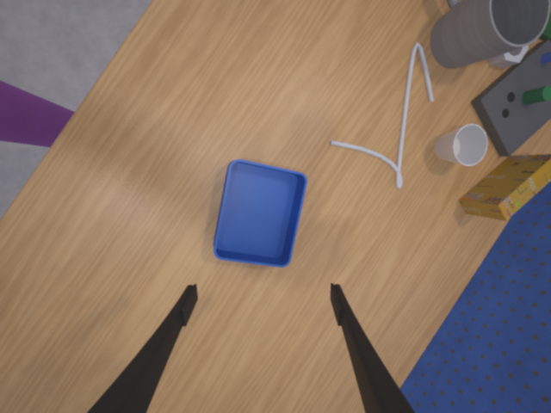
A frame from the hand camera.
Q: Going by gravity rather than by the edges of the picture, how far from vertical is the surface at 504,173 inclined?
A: Approximately 0 deg.
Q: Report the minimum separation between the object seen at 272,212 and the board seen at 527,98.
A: Approximately 10.0 in.
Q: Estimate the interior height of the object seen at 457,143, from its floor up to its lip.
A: Approximately 1.2 in.
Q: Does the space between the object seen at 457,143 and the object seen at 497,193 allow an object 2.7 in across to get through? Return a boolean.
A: False
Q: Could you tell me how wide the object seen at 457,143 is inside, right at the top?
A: Approximately 1.8 in.
